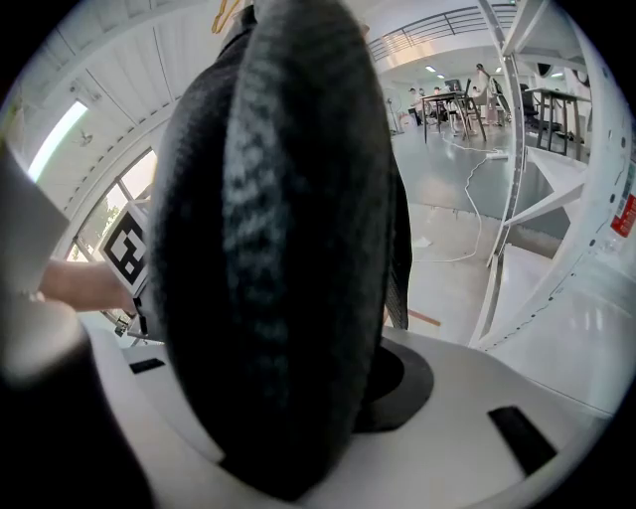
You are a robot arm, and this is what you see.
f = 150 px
Checking: how far is the surface at (414, 148) from the surface at (443, 173), in cm? Return JSON. Answer: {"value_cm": 124.7}
Checking: how far is the surface at (432, 184) from the surface at (417, 282), in cm? Return JSON. Answer: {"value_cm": 76.2}
Checking: how far is the surface at (436, 303) from the surface at (449, 255), in cm? Return JSON. Answer: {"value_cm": 34.5}
Give the depth of the surface at (417, 282) relative to the camera. Report lengths in cm. Return JSON. Answer: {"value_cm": 75.3}
What distance is the surface at (414, 148) from the camera at, in cm? Return JSON. Answer: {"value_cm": 175.1}
Who's closer to the camera, the surface at (436, 303) or the surface at (443, 173)? Return JSON. Answer: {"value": "surface at (436, 303)"}
